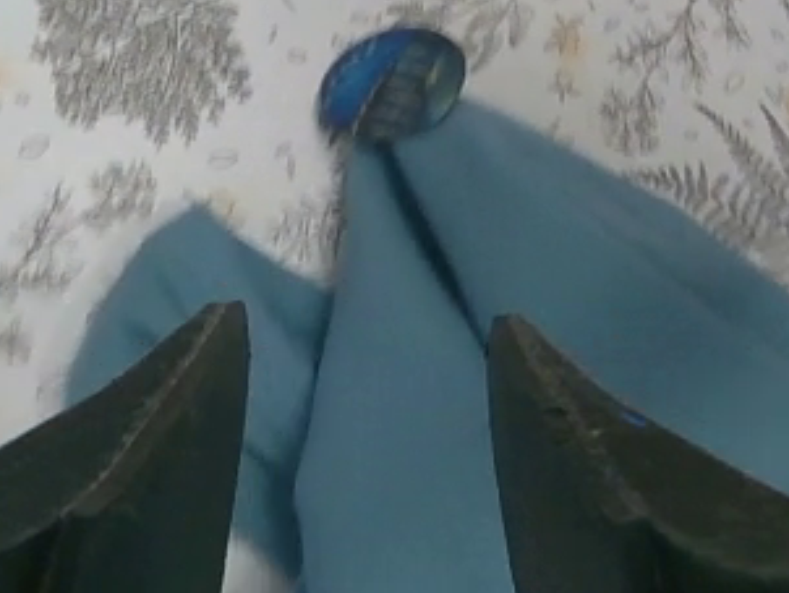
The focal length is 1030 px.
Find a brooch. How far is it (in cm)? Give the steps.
Pixel: (387, 90)
Edges: (320, 84), (463, 84)
Size in pixels = 463 − 320 = 143 px
True size ≈ 4.3 cm
Depth = focal length × true size ÷ size in pixels = 1030 × 4.3 ÷ 143 = 31.0 cm
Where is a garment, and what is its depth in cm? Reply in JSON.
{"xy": [421, 461], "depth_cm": 25.2}
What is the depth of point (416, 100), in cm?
28.9
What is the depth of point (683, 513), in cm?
7.7
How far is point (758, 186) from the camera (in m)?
0.35
